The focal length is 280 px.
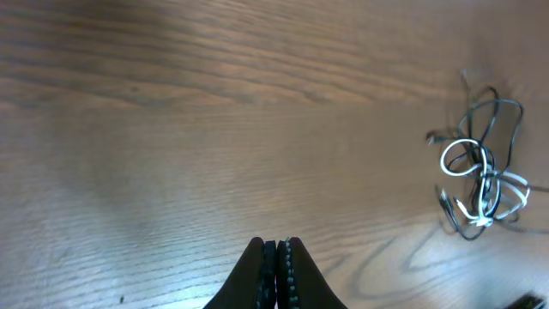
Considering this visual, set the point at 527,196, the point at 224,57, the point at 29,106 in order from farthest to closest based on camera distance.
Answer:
1. the point at 527,196
2. the point at 224,57
3. the point at 29,106

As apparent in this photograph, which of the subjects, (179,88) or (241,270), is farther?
(179,88)

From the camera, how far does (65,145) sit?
0.20 metres

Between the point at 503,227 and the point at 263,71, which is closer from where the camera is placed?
the point at 263,71

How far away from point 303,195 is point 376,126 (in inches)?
5.39

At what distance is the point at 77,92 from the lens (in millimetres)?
208

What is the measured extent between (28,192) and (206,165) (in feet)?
0.42

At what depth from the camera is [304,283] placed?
64 millimetres

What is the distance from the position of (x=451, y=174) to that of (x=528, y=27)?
15.77 inches

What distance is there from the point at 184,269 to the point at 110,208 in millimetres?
80

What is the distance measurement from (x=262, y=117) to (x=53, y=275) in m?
0.21

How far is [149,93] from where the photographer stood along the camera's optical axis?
0.760ft

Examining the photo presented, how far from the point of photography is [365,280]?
0.34 metres

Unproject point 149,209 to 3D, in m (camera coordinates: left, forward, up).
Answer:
(0.105, 0.230, -0.045)

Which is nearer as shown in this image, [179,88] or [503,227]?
[179,88]

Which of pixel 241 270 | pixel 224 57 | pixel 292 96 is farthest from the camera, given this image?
pixel 292 96

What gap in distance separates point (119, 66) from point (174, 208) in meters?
0.12

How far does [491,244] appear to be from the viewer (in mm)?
481

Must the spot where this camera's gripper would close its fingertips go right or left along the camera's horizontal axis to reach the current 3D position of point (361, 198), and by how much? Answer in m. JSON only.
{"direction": "right", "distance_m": 0.105}

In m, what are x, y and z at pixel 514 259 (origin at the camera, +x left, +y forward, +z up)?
(-0.445, 0.517, -0.196)

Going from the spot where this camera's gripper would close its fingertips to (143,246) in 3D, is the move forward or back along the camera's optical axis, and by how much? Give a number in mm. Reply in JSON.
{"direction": "forward", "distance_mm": 132}

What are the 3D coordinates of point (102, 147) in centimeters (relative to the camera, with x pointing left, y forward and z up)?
(13.5, 21.5, 0.6)

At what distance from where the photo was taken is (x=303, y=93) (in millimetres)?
303

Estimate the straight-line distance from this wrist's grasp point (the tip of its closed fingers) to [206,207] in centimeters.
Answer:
17.0

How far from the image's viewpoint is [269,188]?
28.3cm

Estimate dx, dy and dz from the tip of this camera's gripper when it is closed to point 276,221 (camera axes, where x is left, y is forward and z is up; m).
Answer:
(-0.001, 0.190, -0.035)

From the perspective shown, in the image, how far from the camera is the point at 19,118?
192 millimetres
